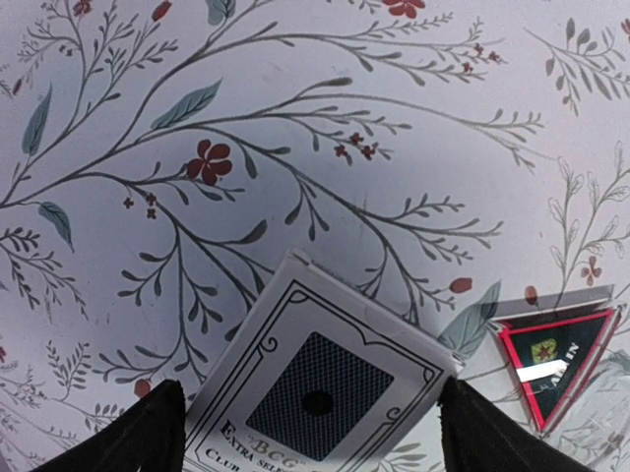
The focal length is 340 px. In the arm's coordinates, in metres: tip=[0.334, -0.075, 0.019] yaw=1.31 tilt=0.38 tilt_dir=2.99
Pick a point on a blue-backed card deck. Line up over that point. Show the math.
Blue-backed card deck: at (325, 379)
Going straight down, the gripper lands at: (314, 391)
Gap right in the picture ≈ 0.004 m
Gap up in the picture ≈ 0.005 m
Picture right, in the arm's axes = (cos(yaw), sin(yaw)) = (cos(1.31), sin(1.31)) = (0.258, 0.966)
Picture up, in the arm's axes = (-sin(yaw), cos(yaw)) = (-0.966, 0.258)
Move = gap right × picture right + gap up × picture up = 0.004 × (0.258, 0.966) + 0.005 × (-0.966, 0.258) = (-0.004, 0.005) m
New position = tip + move = (0.334, -0.075) + (-0.004, 0.005) = (0.330, -0.070) m
Distance to move = √((-0.004)² + 0.005²) = 0.006 m
Lined up before the move (within 0.02 m)? 0.006 < 0.02, so yes
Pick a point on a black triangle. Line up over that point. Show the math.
Black triangle: at (576, 339)
Going straight down, the gripper lands at: (314, 391)
Gap right in the picture ≈ 0.104 m
Gap up in the picture ≈ 0.008 m
Picture right, in the arm's axes = (cos(yaw), sin(yaw)) = (cos(1.31), sin(1.31)) = (0.258, 0.966)
Picture up, in the arm's axes = (-sin(yaw), cos(yaw)) = (-0.966, 0.258)
Move = gap right × picture right + gap up × picture up = 0.104 × (0.258, 0.966) + 0.008 × (-0.966, 0.258) = (0.019, 0.103) m
New position = tip + move = (0.334, -0.075) + (0.019, 0.103) = (0.353, 0.028) m
Distance to move = √(0.019² + 0.103²) = 0.105 m
Lined up before the move (within 0.02 m)? 0.105 ≥ 0.02, so no
